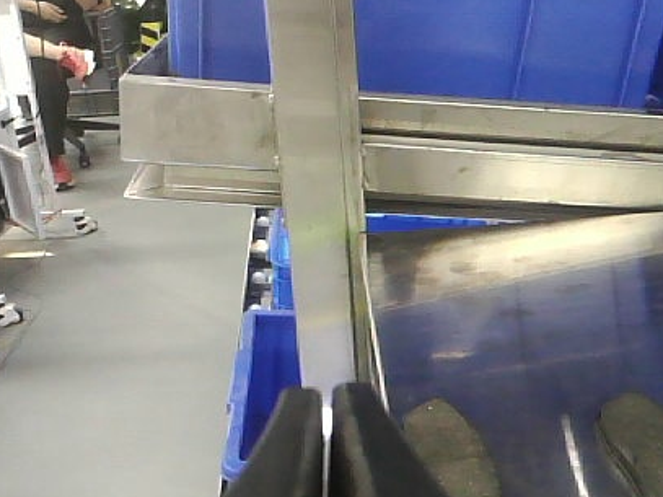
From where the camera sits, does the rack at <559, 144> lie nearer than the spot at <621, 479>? no
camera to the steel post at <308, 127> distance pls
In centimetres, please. The depth is 61.4cm.
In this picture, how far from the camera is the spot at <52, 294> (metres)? 2.301m from the camera.
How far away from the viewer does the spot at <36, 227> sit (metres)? Roughly 2.649m from the viewpoint.
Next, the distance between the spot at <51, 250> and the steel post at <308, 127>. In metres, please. Around 2.164m, point to point.
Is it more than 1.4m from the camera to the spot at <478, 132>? no
